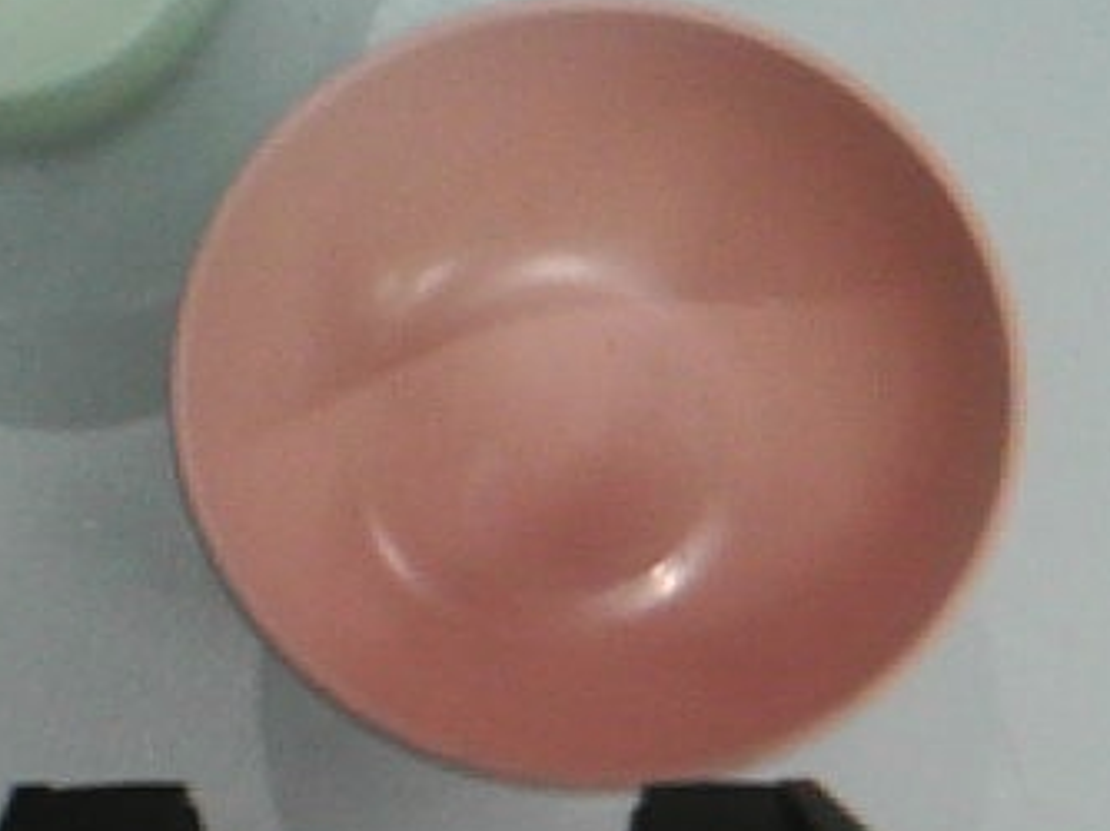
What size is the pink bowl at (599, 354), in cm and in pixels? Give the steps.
Real size ≈ 13.0 cm
Edges: (305, 103), (879, 676)
Size in pixels = sqrt((879 - 305)^2 + (676 - 103)^2) = 811 px
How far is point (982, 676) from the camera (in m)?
0.297
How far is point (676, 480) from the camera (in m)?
0.297
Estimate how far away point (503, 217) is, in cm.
29.0
